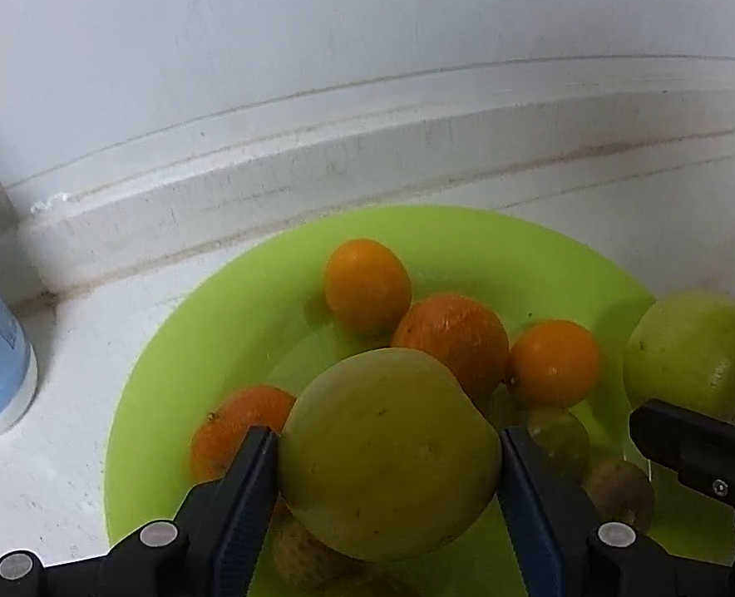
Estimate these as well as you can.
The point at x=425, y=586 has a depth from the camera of 137 mm.
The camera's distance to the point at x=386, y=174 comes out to 259 mm.
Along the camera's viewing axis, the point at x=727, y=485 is 92 mm out.
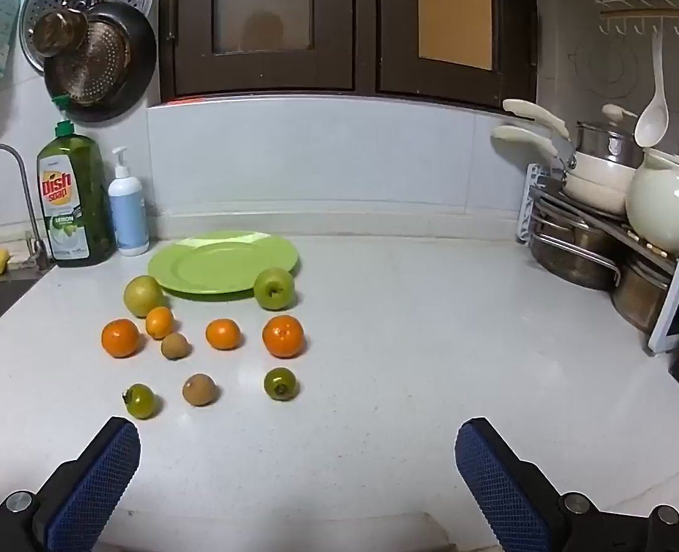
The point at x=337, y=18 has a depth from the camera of 603 mm.
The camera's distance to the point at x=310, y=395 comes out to 329 mm.
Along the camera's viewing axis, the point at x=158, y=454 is 249 mm out.
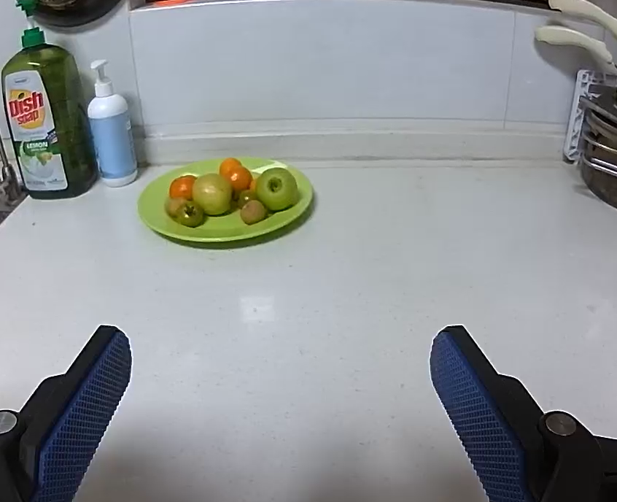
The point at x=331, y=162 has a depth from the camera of 679 mm.
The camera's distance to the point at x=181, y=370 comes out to 347 mm.
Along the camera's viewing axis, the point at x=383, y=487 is 264 mm out.
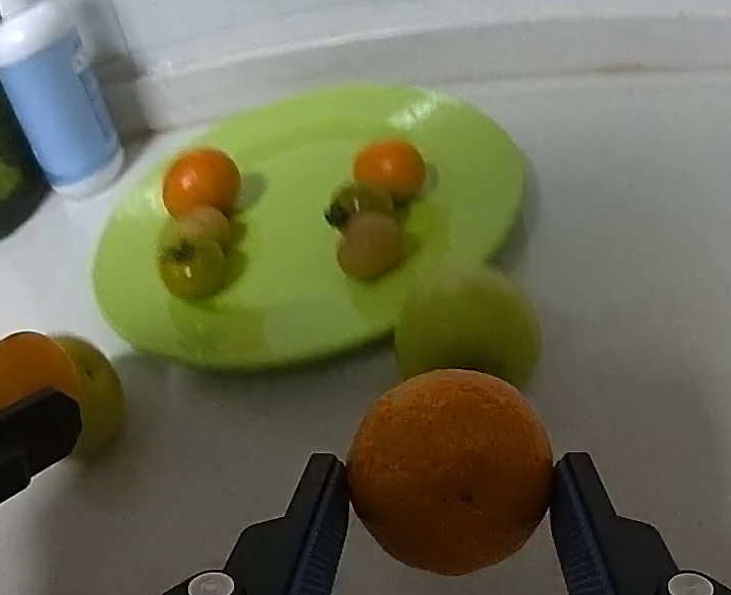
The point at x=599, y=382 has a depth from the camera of 214 mm.
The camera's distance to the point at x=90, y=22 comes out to 400 mm.
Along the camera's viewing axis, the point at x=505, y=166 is 288 mm out.
